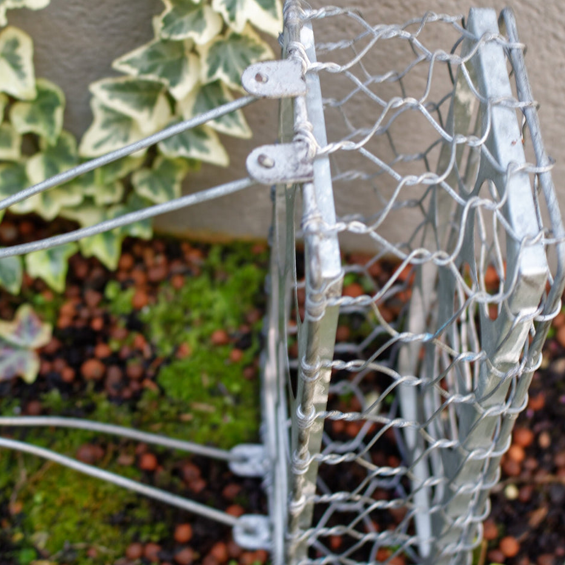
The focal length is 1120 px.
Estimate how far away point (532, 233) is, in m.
0.519
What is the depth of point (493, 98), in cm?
55.9
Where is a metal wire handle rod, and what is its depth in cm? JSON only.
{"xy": [28, 193], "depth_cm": 55.6}
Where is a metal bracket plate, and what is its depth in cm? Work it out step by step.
Pixel: (280, 163)
Endpoints: (245, 165), (311, 163)
Size in the image = sqrt((311 - 245)^2 + (165 - 163)^2) = 66 px
Real size: about 3.1 cm
Distance from the camera = focal length * real size / size in the image = 1120 * 3.1 / 66 = 52.6 cm
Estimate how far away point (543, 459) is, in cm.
78.8
